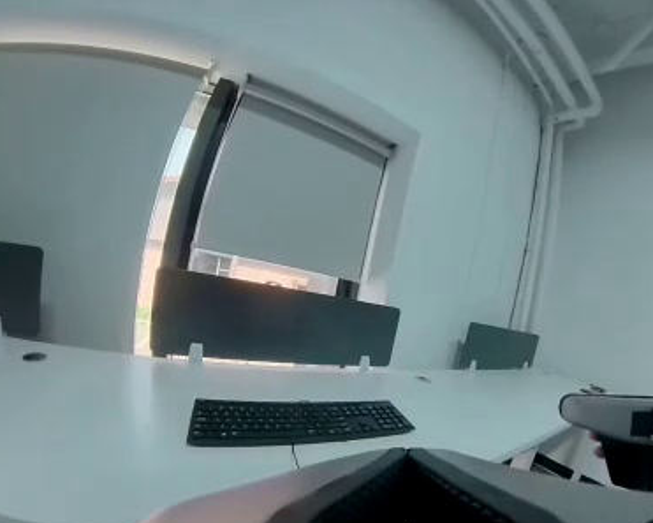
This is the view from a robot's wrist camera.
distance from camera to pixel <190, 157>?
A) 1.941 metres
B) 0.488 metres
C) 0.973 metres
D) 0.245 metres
C
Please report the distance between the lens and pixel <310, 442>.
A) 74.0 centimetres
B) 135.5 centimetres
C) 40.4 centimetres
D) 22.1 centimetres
C
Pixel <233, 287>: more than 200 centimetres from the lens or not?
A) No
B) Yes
A
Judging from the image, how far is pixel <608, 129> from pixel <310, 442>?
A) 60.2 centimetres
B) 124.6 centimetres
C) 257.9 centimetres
C
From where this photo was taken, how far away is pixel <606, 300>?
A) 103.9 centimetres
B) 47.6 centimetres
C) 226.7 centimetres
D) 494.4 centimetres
A
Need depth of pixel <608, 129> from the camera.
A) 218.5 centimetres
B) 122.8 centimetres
B
